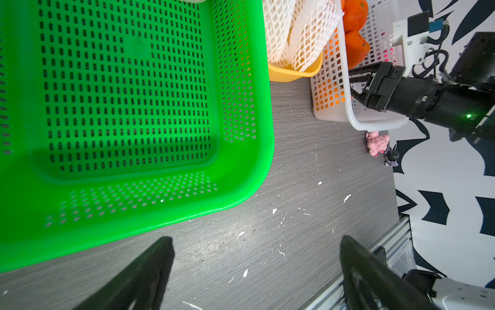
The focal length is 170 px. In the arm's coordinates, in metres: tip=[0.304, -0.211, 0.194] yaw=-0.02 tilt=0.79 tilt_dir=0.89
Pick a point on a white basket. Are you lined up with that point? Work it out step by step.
White basket: at (336, 107)
Where the gripper would land if it went straight down: (207, 216)
Error right in the image ≈ 0.241 m
Error up in the image ≈ 0.150 m
Image right, in the arm's axes = (cos(yaw), sin(yaw)) = (cos(-0.02), sin(-0.02)) = (1.000, -0.020)
Image up, in the arm's axes = (-sin(yaw), cos(yaw)) = (0.020, 1.000)
Move = error right × image right + error up × image up = 0.241 × (1.000, -0.020) + 0.150 × (0.020, 1.000) = (0.244, 0.145) m
Goal = tip + move = (0.304, -0.211) + (0.244, 0.145) = (0.548, -0.066) m
Length of the move = √(0.244² + 0.145²) = 0.284 m
Lined up (within 0.02 m)? 0.284 ≥ 0.02, so no
